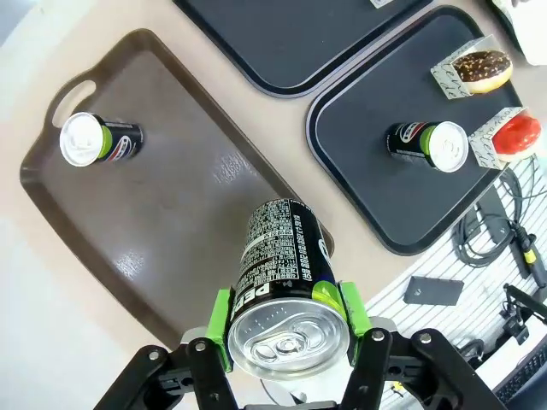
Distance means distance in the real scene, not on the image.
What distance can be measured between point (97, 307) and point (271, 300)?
431mm

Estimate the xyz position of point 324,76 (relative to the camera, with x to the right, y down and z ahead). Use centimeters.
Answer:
(6.4, -16.7, 36.2)

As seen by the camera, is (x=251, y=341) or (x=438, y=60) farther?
(x=438, y=60)

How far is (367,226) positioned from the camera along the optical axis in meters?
0.41

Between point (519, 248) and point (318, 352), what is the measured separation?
2.540ft

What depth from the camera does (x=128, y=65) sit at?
34.2 cm

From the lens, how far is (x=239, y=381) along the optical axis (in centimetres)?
47.7

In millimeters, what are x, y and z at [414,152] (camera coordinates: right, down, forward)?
(154, -62, 311)

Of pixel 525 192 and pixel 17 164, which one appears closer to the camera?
pixel 17 164

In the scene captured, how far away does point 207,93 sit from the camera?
35.4 cm

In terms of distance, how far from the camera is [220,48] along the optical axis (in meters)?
0.34

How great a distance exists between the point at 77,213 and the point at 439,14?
603 mm

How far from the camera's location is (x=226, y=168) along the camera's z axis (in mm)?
381

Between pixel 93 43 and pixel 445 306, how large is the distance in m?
0.85

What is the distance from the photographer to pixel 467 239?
1.883ft

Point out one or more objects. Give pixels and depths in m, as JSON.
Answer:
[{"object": "black Pepsi can", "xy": [284, 283], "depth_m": 0.123}, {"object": "black box", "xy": [433, 291], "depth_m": 0.604}]

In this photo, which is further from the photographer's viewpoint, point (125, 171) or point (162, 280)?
point (162, 280)

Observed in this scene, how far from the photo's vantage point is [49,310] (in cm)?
41.9
